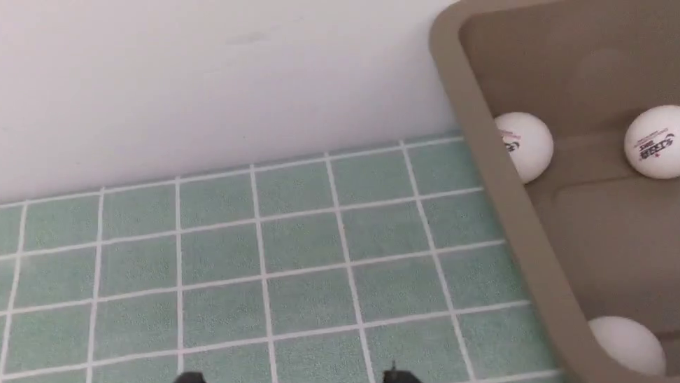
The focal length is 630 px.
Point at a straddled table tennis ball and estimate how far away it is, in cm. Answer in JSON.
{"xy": [665, 138], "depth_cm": 34.4}
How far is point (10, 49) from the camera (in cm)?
33.4
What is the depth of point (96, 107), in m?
0.371
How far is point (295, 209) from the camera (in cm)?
37.6
